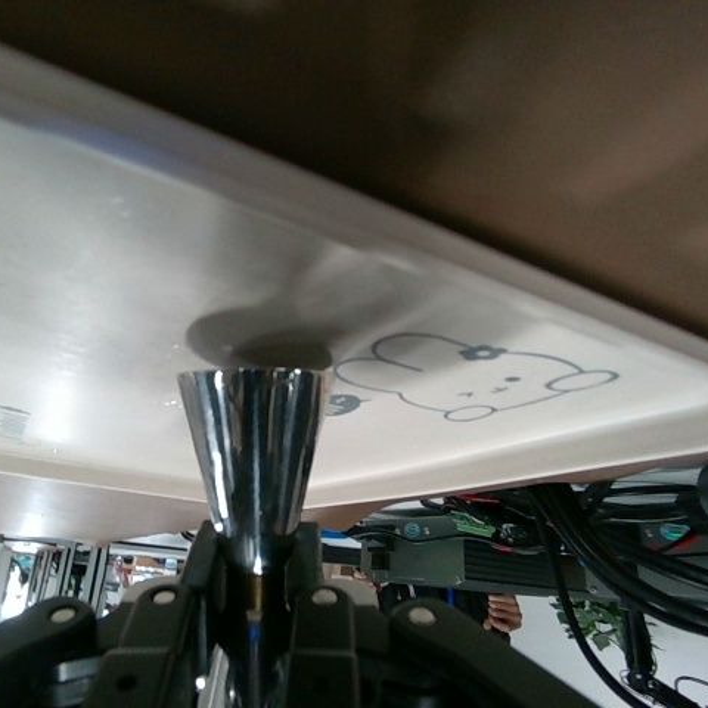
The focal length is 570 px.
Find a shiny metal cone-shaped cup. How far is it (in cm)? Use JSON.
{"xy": [254, 419], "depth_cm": 12.7}
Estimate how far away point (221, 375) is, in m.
0.13
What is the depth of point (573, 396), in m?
0.16
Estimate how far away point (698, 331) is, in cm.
12.2
